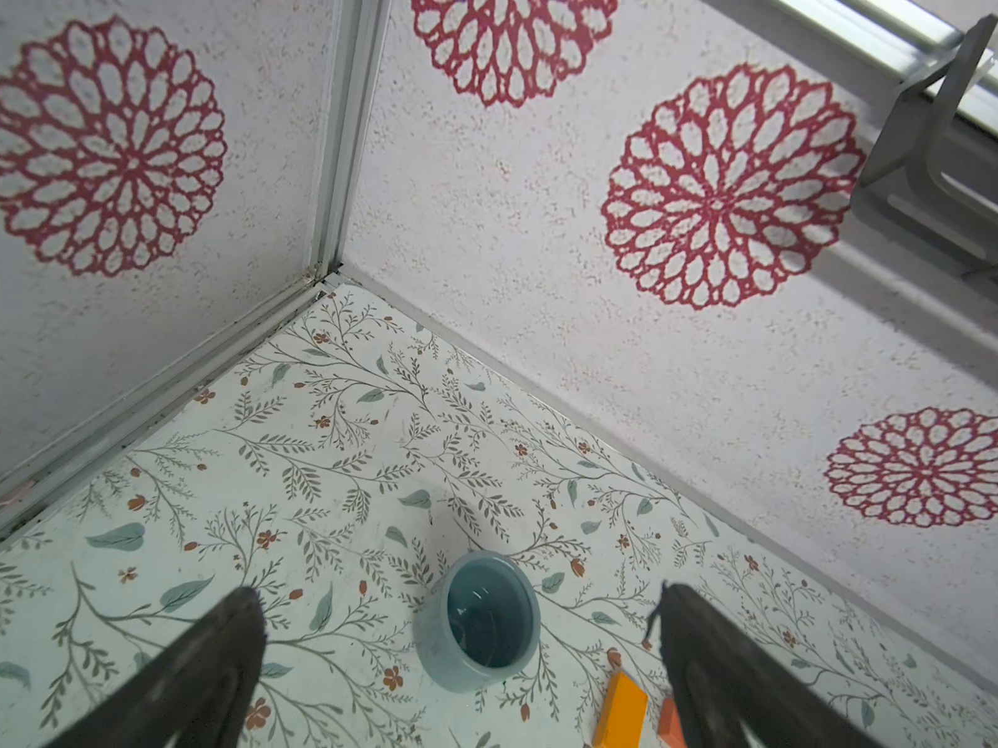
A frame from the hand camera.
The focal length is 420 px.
Question: How far in the gripper's pointing direction does the grey-blue mug at [478, 614] lie beyond the fingertips? Answer in centimetres.
Answer: 16

Question: Robot self-check: advance 30 centimeters in gripper direction; still short of the orange block at [624, 710]?
Answer: No.

Question: Lateral offset direction of the grey-blue mug at [478, 614] relative to the TCP: left or right?
Answer: right

Question: quick check: the orange block at [624, 710] left or right of the tool tip
Answer: right

Question: Measure how far the grey-blue mug at [478, 614] sits above or below the gripper's centerline in the wrist view. Answer in centimetres. Use signs: + is down.
Answer: +24

